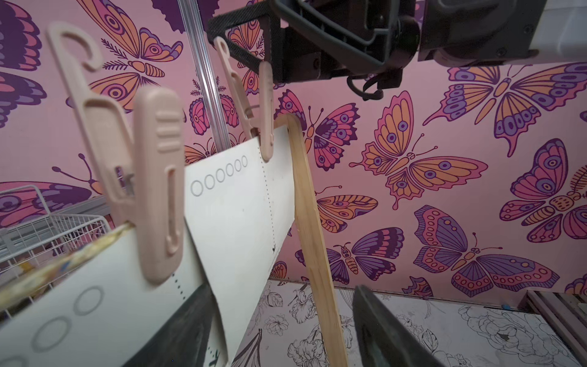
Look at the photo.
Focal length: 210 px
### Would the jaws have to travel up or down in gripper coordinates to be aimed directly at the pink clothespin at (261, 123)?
up

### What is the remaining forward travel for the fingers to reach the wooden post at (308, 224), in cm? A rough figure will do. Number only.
12

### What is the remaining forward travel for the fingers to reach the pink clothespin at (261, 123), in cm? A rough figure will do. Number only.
8

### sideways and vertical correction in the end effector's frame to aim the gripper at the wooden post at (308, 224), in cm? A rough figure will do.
3 to the right; 6 down

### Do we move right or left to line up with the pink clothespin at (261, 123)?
left

